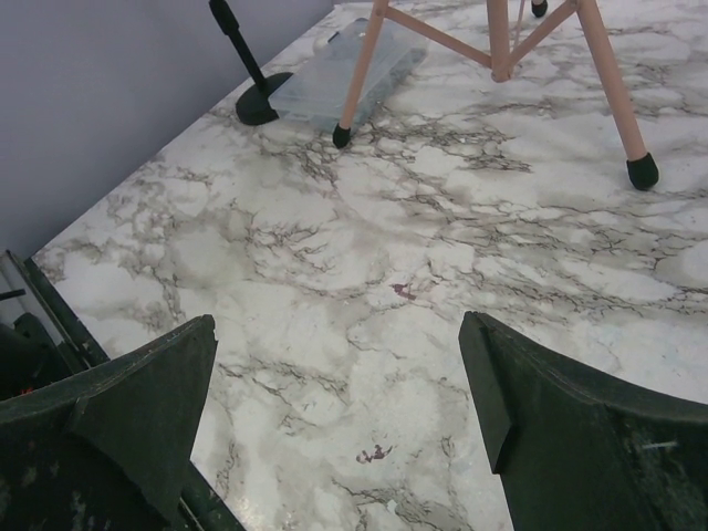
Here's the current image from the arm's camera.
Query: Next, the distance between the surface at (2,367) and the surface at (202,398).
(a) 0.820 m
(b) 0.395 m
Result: (b) 0.395 m
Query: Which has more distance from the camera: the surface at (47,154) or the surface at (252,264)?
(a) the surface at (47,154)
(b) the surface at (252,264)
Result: (a) the surface at (47,154)
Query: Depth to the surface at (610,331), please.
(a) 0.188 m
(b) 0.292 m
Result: (b) 0.292 m
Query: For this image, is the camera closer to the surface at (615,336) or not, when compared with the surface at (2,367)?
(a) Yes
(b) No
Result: (a) Yes
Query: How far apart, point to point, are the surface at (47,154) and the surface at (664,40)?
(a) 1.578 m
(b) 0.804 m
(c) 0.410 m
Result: (b) 0.804 m
